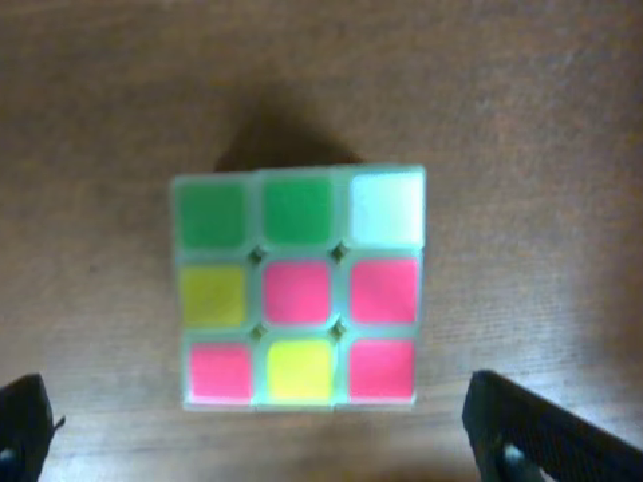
Q: Is the pastel puzzle cube at (302, 238) left or right of the gripper, and by how much? Use mm. Roughly is fine.
A: right 9mm
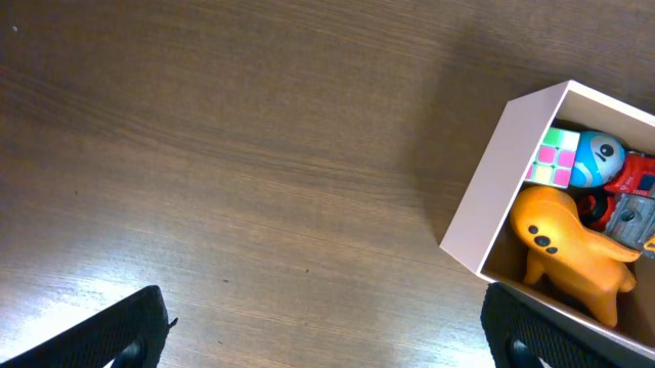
Q: Is the orange toy animal left or right of the gripper, and by how much? Use mm. Roughly is fine.
A: right 239mm
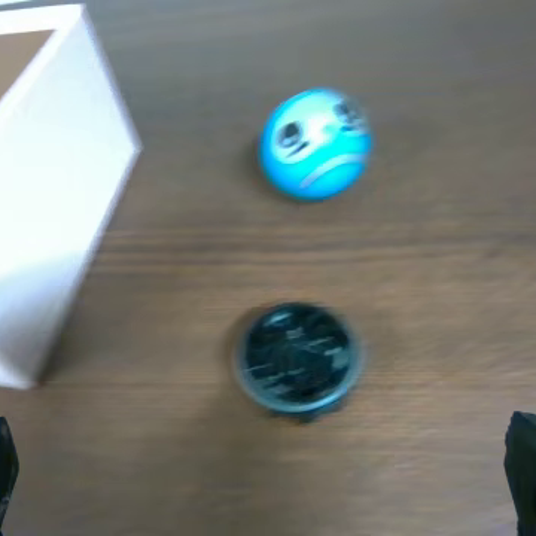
Q: Is the blue ball left or right of the gripper, and by how much? Use mm. Roughly is fine.
A: right 35mm
